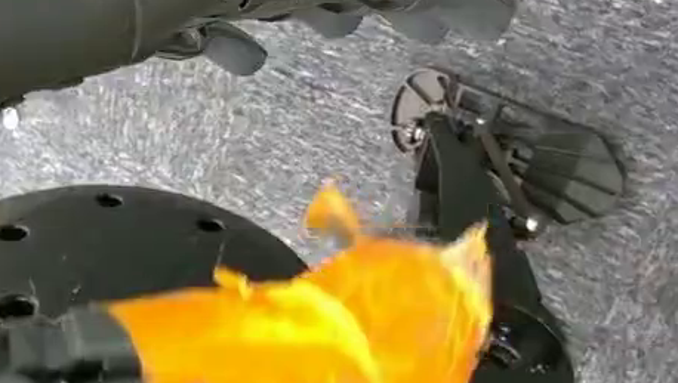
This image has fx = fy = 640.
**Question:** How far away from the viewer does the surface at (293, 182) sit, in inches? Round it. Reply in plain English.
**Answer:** Measured from the camera, the surface at (293, 182) is 30 in away.

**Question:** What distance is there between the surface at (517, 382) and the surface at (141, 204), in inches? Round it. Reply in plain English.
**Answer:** A straight line from the surface at (517, 382) to the surface at (141, 204) would be 6 in long.

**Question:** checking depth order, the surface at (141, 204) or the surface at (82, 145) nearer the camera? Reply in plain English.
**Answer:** When the surface at (141, 204) and the surface at (82, 145) are compared by distance to the camera, the closer is the surface at (141, 204).

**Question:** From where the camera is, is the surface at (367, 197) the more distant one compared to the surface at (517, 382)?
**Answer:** yes

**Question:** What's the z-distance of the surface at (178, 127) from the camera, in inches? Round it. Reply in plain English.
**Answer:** The distance between the lens and the surface at (178, 127) is 33 in.

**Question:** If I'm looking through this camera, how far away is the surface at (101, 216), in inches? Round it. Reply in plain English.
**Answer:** Along the camera's viewing axis, the surface at (101, 216) is 7 in out.

